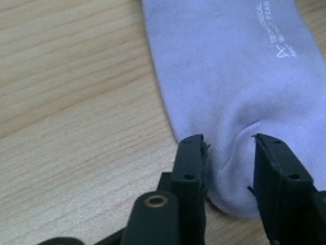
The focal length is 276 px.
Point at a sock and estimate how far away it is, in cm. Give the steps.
Position in the image: (237, 60)
Edge pixels: (168, 114), (323, 62)
Span in the image = sqrt((323 - 168)^2 + (114 - 62)^2) = 163 px
Actual span ≈ 7.0 cm
Depth = focal length * actual span / span in the image = 276 * 7.0 / 163 = 11.9 cm
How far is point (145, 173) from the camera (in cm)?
11.1
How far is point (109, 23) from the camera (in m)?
0.13
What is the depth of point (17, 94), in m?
0.12
